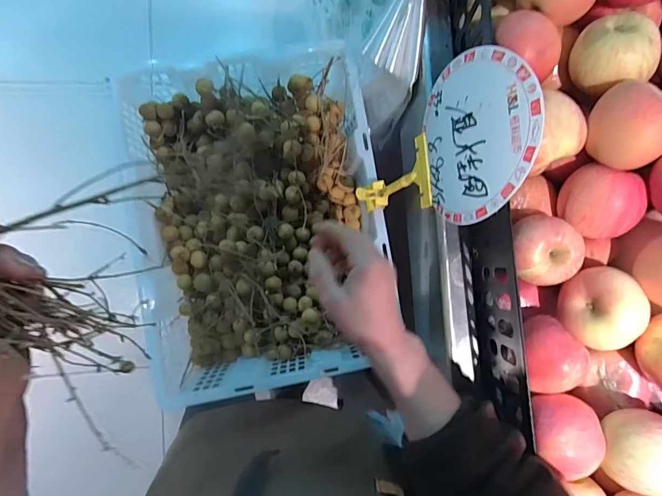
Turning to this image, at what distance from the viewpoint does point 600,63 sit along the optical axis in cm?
36.7

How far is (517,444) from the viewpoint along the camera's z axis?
0.34 meters

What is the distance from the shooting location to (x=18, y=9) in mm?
1431

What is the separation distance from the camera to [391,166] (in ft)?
2.33

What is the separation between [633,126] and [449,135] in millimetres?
163

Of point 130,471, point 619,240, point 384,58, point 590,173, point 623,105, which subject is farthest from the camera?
point 130,471

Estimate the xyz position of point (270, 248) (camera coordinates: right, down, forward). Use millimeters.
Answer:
(-92, 0, 651)

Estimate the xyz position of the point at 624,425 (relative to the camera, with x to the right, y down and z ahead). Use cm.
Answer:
(25.8, 15.6, 35.2)

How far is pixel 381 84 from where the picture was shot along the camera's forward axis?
0.58 meters

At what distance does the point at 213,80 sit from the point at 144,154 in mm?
155

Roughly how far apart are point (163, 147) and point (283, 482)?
51.5cm

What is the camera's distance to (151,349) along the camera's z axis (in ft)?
1.95

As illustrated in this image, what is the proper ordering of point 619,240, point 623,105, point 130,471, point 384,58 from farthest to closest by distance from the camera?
point 130,471
point 384,58
point 619,240
point 623,105

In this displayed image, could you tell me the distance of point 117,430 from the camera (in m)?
0.61

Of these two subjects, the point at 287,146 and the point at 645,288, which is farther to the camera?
the point at 287,146

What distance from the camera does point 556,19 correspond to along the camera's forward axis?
1.262 ft

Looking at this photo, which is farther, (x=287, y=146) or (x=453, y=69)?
(x=287, y=146)

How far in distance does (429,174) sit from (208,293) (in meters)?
0.40

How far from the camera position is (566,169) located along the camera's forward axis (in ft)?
1.33

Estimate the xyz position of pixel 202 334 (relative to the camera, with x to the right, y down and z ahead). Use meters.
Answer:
(-0.202, 0.136, 0.674)

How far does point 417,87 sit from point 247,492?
1.603 ft

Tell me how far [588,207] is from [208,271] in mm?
532

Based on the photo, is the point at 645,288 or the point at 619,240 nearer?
the point at 645,288
